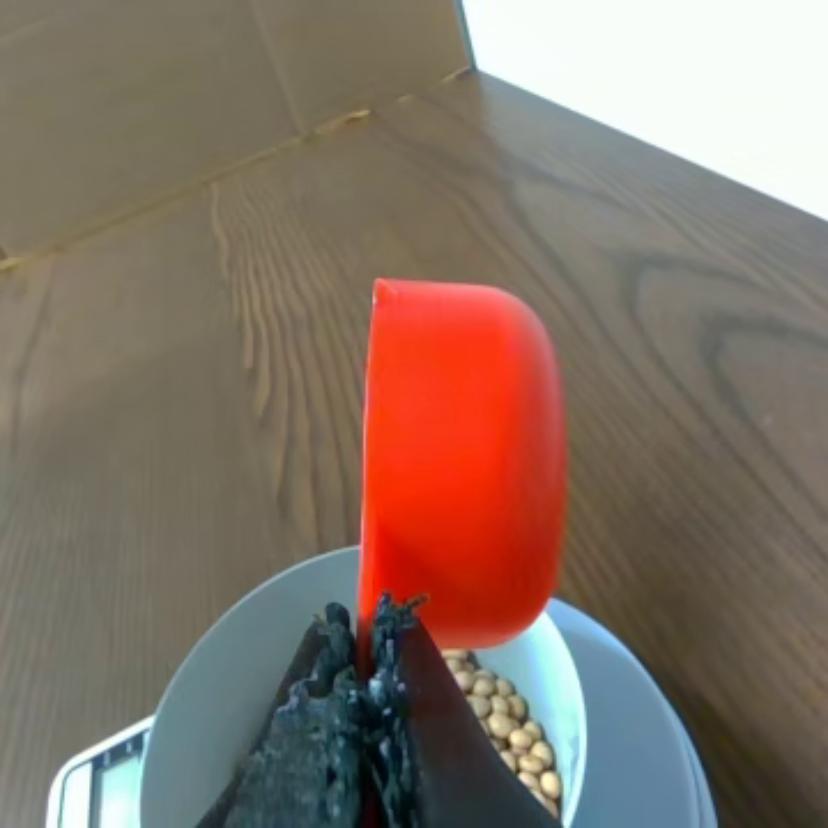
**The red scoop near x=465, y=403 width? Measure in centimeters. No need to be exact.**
3 cm

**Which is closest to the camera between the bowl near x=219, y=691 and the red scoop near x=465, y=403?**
the red scoop

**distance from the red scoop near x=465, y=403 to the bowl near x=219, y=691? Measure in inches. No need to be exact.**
6 in

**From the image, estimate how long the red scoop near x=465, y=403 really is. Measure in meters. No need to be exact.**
0.06 m

